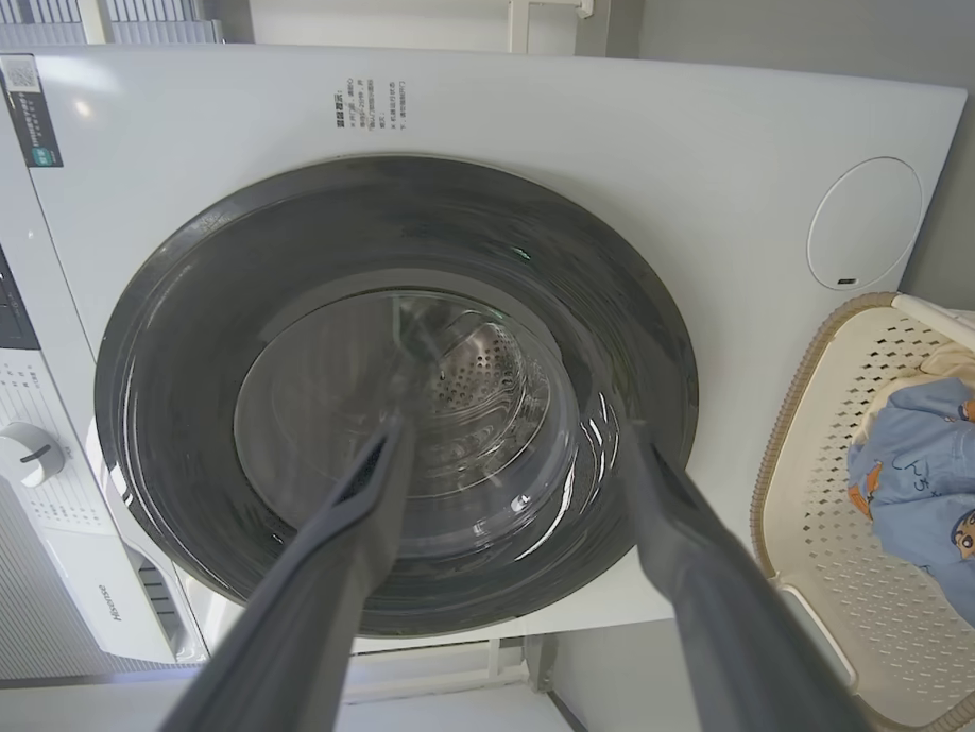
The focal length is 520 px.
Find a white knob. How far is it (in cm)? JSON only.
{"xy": [27, 459], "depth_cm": 38.9}
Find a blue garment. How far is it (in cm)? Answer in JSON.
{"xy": [952, 467], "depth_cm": 32.3}
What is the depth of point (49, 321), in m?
0.36
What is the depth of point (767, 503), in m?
0.47
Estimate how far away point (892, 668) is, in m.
0.38
